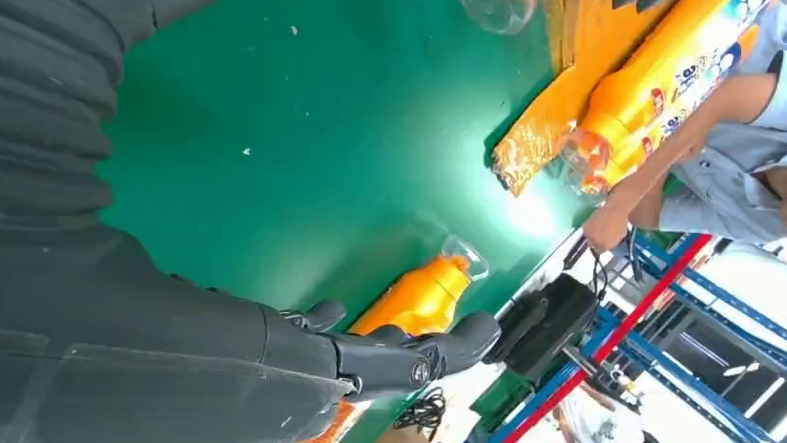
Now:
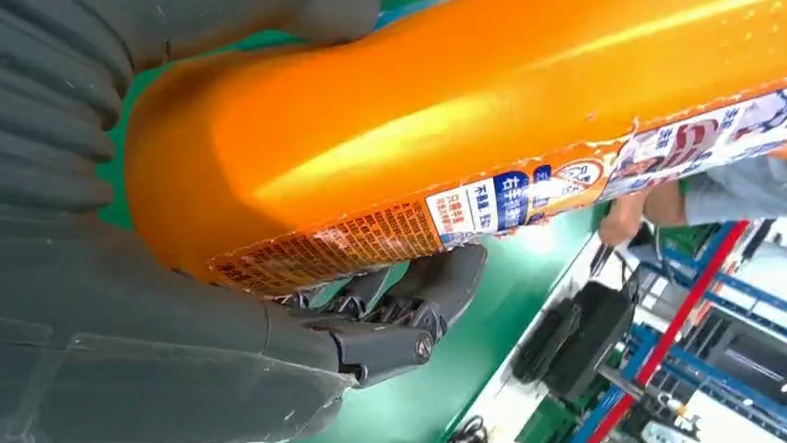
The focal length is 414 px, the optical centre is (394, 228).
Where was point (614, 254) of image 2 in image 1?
[590, 250]
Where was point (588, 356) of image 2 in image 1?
[547, 343]
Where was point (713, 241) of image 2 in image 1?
[687, 237]
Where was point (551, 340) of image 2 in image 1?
[516, 328]
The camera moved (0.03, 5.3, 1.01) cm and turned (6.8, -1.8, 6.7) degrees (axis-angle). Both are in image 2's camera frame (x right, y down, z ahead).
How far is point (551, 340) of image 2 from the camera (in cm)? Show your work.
Match in image 1: (516, 328)
Lens distortion: small
Corrected for the turn = (516, 328) rotated by (-6.8, 1.8, -6.7) degrees = (549, 366)
Disparity in y = 366 - 340 = 26 px
Pixels from centre = 366 - 228 = 138 px
Depth = (focal length * move down - pixels from centre * move ahead) / disparity = (414 * 5.3 - 138 * 1.01) / 26 = (2194.2 - 139.38) / 26 = 2054.82 / 26 = 79.0 cm
